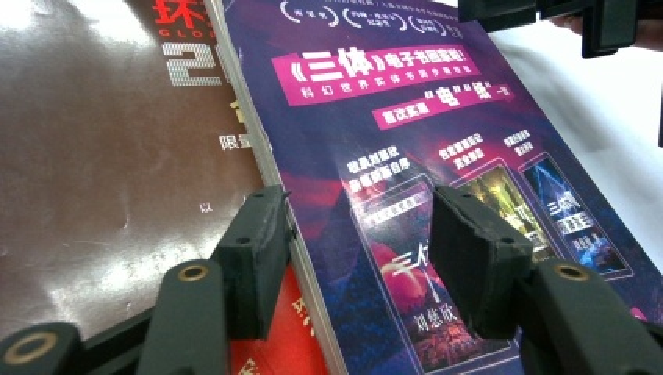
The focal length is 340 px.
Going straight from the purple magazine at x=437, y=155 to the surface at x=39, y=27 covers 15.4 cm.
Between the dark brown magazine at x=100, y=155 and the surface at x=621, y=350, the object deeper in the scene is the dark brown magazine at x=100, y=155.
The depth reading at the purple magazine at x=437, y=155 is 14.6 cm.
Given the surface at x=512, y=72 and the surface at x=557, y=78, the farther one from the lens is the surface at x=557, y=78.
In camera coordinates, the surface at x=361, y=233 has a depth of 11.3 cm.
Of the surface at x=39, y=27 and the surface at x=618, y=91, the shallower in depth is the surface at x=39, y=27.
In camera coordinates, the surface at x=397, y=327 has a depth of 10.2 cm.
